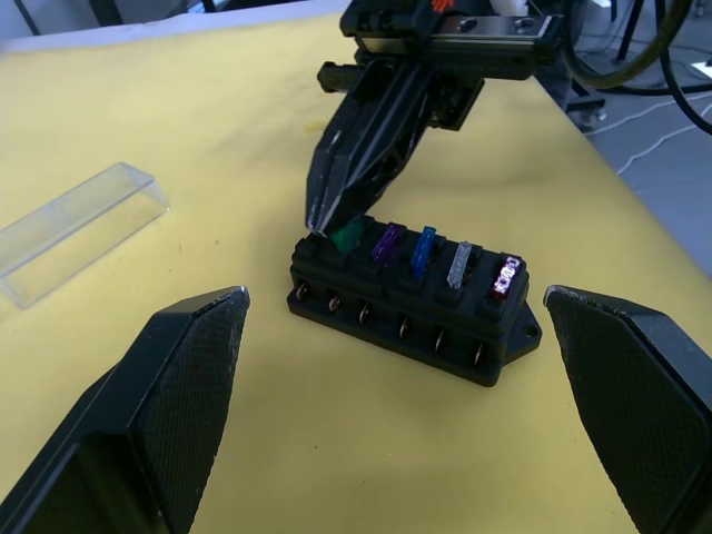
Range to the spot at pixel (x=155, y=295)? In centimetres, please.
21.5 centimetres.

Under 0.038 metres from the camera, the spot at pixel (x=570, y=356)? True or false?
False.

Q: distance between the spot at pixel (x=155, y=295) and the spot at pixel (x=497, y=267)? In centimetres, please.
16.0 centimetres.

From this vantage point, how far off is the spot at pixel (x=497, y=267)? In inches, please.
6.4 inches.

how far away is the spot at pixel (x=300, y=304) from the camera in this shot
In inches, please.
7.3 inches.

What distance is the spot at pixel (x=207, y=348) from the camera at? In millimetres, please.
79 millimetres.

